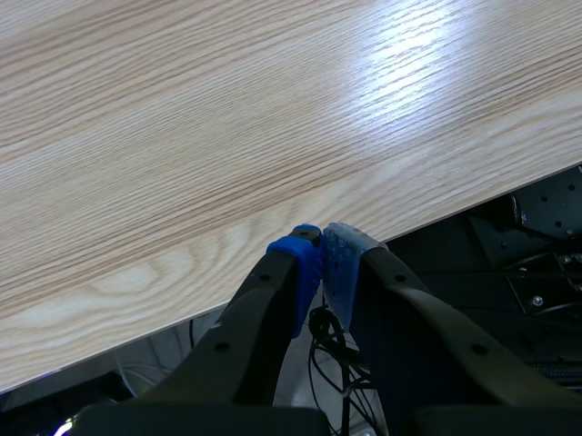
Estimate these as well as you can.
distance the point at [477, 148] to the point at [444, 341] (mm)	138
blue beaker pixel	Can't see any blue beaker.
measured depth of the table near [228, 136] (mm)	192
